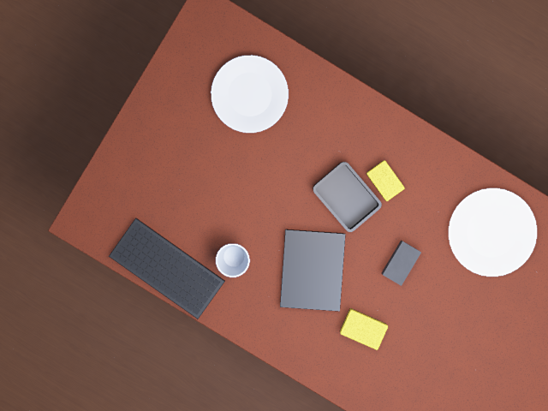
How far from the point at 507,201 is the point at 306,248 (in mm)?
566

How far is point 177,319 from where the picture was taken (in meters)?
3.689

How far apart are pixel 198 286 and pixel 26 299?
3.032ft

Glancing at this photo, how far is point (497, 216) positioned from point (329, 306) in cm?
52.6

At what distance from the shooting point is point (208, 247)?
3021 mm

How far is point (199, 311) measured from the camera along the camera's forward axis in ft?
9.896

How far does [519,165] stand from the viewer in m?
3.662

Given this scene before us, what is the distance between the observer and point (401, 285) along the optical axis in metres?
2.988

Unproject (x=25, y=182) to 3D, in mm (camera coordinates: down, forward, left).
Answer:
(-76, 3663, 831)

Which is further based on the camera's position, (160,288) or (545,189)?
(545,189)

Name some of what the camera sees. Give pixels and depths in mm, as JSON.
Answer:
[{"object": "block", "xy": [401, 263], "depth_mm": 2985}, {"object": "plate", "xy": [492, 232], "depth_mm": 3016}]

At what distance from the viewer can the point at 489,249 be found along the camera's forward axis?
118.83 inches

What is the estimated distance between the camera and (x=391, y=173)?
297.7 cm

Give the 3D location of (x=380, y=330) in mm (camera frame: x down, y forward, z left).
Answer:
(340, 2995, -291)

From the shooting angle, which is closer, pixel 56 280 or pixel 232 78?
pixel 232 78

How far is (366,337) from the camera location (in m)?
2.996

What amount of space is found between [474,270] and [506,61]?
94.0 cm
